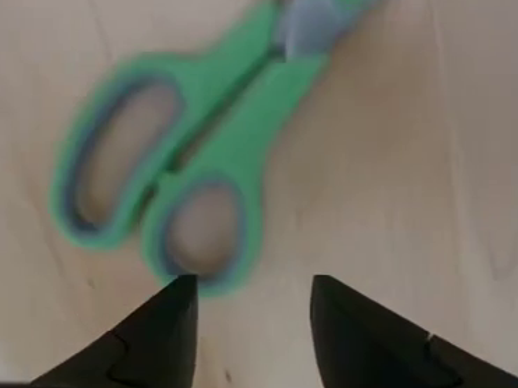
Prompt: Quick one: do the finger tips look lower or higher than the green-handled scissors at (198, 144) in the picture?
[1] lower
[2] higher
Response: [1]

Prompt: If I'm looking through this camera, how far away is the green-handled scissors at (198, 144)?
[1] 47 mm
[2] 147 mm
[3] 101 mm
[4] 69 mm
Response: [2]

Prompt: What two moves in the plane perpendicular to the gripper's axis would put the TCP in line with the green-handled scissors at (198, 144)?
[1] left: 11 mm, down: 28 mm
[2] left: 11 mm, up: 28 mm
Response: [2]

